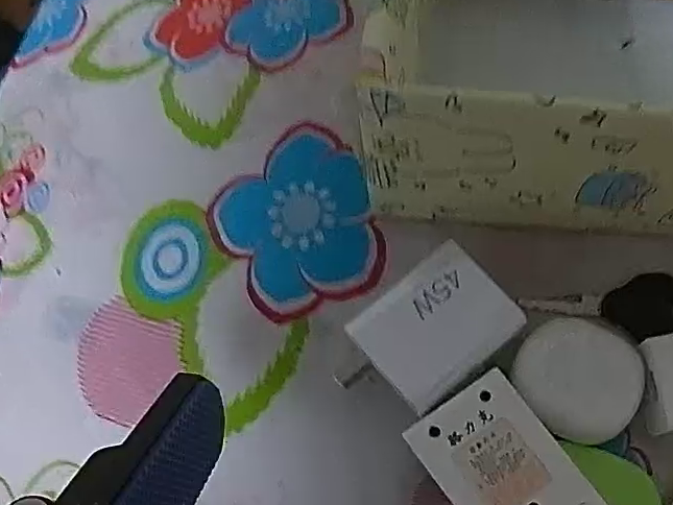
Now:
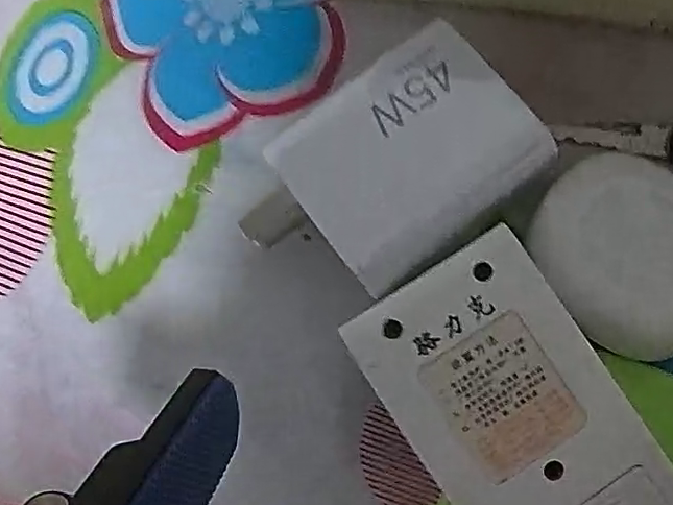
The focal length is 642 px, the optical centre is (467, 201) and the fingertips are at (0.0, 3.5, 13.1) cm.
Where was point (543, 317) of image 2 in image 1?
[522, 420]
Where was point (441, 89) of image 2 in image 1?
[454, 286]
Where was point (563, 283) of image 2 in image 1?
[533, 399]
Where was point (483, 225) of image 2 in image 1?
[484, 369]
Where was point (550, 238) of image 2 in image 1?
[524, 373]
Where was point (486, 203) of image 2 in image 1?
[485, 356]
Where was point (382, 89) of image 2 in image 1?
[418, 289]
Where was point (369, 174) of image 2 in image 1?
[413, 342]
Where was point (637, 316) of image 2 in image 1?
[578, 417]
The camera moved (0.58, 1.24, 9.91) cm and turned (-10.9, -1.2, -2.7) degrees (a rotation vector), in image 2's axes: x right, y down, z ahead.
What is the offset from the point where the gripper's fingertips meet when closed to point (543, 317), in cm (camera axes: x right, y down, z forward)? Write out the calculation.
Match in image 1: (522, 420)
Lens distortion: too large to triangulate
Estimated depth ≈ 13.3 cm
Right of the camera = (x - centre x) * depth / focal length = (543 - 467) * 13.3 / 642 = 1.6 cm
Down from the camera = (y - centre y) * depth / focal length = (317 - 201) * 13.3 / 642 = 2.4 cm
Offset = (right, down, depth) - fingertips = (1.6, 2.4, 13.3) - (0.0, 3.5, 13.1) = (1.6, -1.1, 0.2) cm
Would the fingertips close on that exact spot? yes
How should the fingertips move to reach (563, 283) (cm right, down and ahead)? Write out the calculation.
Match in image 1: (533, 399)
Lens distortion: too large to triangulate
Estimated depth ≈ 14.6 cm
Right of the camera = (x - centre x) * depth / focal length = (563 - 467) * 14.6 / 642 = 2.2 cm
Down from the camera = (y - centre y) * depth / focal length = (283 - 201) * 14.6 / 642 = 1.9 cm
Offset = (right, down, depth) - fingertips = (2.2, 1.9, 14.6) - (0.0, 3.5, 13.1) = (2.2, -1.6, 1.5) cm
Would the fingertips close on that exact spot? no
